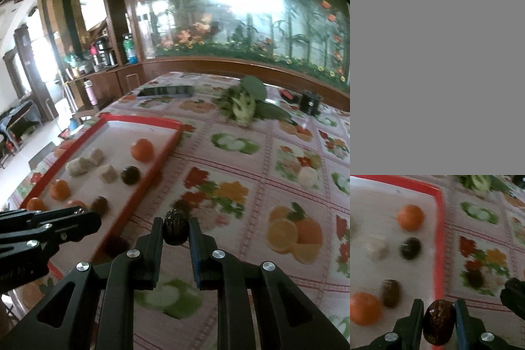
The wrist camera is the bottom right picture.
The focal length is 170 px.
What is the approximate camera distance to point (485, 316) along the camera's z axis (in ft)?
0.665

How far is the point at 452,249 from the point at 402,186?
13.5cm

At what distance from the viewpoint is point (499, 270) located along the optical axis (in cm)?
25.1

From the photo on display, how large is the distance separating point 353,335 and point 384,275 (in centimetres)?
7.6

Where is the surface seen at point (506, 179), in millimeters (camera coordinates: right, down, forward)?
(228, -273, 485)

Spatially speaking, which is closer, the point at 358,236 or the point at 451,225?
the point at 358,236

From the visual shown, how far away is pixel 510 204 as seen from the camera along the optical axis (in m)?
0.384

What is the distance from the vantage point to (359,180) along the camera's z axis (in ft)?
0.809

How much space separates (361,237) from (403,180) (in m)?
0.121

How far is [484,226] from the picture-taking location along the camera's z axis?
0.969ft

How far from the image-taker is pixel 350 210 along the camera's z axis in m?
0.219

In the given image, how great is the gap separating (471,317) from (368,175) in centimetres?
26.6

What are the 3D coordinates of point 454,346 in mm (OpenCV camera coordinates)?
(19, 92, 172)

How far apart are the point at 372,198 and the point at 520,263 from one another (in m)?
0.273

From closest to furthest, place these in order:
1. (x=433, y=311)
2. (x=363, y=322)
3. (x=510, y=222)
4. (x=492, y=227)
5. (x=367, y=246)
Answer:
(x=433, y=311)
(x=363, y=322)
(x=367, y=246)
(x=492, y=227)
(x=510, y=222)

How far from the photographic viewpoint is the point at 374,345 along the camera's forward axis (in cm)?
7.0

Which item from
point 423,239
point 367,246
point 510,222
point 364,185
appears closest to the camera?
point 367,246

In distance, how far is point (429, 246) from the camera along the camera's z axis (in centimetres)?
22.9

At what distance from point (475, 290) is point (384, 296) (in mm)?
116

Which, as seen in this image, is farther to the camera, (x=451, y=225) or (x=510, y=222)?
(x=510, y=222)

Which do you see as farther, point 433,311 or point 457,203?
point 457,203

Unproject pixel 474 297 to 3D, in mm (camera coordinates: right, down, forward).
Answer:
(47, 45, 213)

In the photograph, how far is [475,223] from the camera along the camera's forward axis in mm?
292
